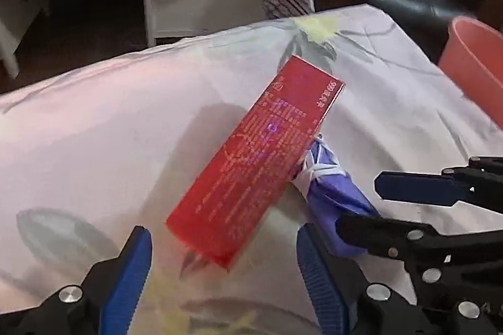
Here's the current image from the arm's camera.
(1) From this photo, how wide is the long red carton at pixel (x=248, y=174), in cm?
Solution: 4.2
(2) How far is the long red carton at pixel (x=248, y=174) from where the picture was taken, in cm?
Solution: 17.7
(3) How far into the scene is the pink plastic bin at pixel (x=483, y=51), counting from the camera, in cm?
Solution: 39.9
